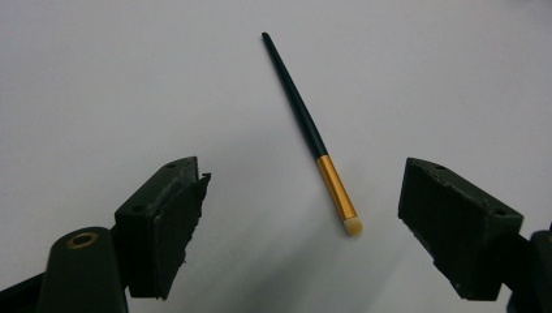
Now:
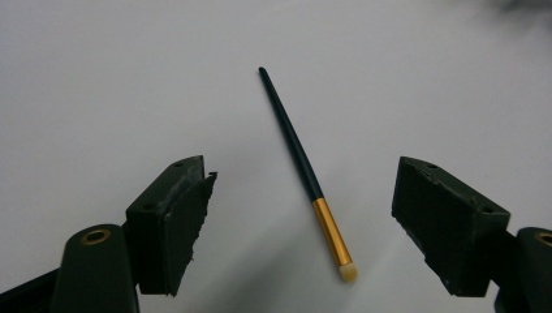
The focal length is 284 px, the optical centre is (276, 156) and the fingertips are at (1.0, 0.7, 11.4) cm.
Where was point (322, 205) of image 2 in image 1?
[326, 161]
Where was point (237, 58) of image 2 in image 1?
[241, 25]
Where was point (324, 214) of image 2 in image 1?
[329, 170]
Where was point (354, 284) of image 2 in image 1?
[359, 238]
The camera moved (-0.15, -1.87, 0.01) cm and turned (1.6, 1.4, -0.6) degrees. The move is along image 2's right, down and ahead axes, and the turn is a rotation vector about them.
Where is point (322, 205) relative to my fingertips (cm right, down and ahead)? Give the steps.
Same point in image 1: (326, 161)
Lens distortion: small
Corrected for the turn = (326, 161) rotated by (-1.6, -1.4, 0.6) degrees = (319, 169)
Disparity in y = 169 - 205 = -36 px
Pixels from centre = 169 - 156 = 13 px
Depth = (focal length · move down - pixels from centre · move ahead) / disparity = (284 · (-1.87) - 13 · 0.01) / (-36) = (-531.08 - 0.13) / (-36) = -531.21 / (-36) = 14.8 cm
Right of the camera = (x - centre x) · depth / focal length = (322 - 276) · 14.8 / 284 = 2.4 cm
Down from the camera = (y - centre y) · depth / focal length = (205 - 156) · 14.8 / 284 = 2.6 cm
From the fingertips = (right, down, depth) - fingertips = (2.4, 2.6, 14.8) - (1.0, 0.7, 11.4) = (1.4, 1.9, 3.4) cm
Between the fingers? no
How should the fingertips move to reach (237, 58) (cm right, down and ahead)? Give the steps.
Same point in image 1: (241, 25)
Lens distortion: small
Corrected for the turn = (241, 25) rotated by (-1.6, -1.4, 0.6) degrees = (236, 34)
Disparity in y = 34 - 58 = -24 px
Pixels from centre = 34 - 156 = -122 px
Depth = (focal length · move down - pixels from centre · move ahead) / disparity = (284 · (-1.87) - (-122) · 0.01) / (-24) = (-531.08 - (-1.22)) / (-24) = -529.86 / (-24) = 22.1 cm
Right of the camera = (x - centre x) · depth / focal length = (237 - 276) · 22.1 / 284 = -3.0 cm
Down from the camera = (y - centre y) · depth / focal length = (58 - 156) · 22.1 / 284 = -7.6 cm
From the fingertips = (right, down, depth) - fingertips = (-3.0, -7.6, 22.1) - (1.0, 0.7, 11.4) = (-4.0, -8.3, 10.7) cm
Between the fingers? no
